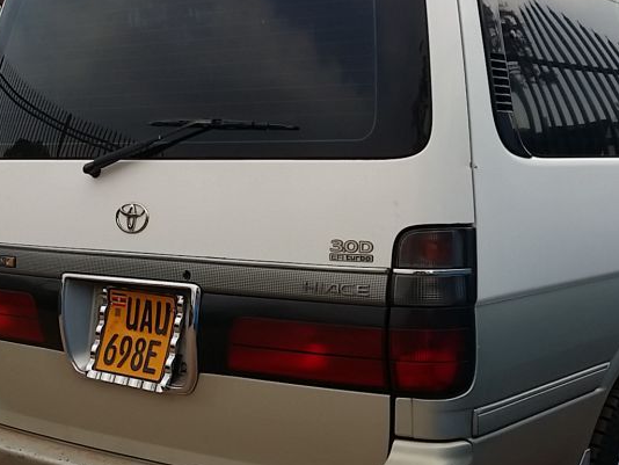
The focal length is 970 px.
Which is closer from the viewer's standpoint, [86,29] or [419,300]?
[419,300]

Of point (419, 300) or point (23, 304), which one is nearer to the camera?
point (419, 300)

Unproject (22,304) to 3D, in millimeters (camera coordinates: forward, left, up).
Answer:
(2833, 827, -207)

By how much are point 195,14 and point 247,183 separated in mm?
545

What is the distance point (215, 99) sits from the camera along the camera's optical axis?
256 cm

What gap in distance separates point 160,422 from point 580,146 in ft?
4.47

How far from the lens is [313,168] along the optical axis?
236 centimetres

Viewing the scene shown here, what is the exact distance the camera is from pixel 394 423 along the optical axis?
2.23 meters

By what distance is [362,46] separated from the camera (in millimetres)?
2375

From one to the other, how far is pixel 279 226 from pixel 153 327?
0.46 meters

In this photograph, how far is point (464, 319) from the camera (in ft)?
7.25

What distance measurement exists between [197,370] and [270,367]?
215mm

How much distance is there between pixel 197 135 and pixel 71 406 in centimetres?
86

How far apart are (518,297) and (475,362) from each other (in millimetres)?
232

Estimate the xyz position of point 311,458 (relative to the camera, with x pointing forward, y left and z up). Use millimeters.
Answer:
(2354, -4, -545)

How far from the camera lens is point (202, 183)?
2.51m

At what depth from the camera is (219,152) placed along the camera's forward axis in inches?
98.4

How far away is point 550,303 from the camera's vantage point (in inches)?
97.4

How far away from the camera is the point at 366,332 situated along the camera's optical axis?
2233 millimetres

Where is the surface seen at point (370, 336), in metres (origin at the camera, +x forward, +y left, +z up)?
(2.23, -0.14, -0.24)

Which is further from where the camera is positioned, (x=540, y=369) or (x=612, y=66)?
(x=612, y=66)
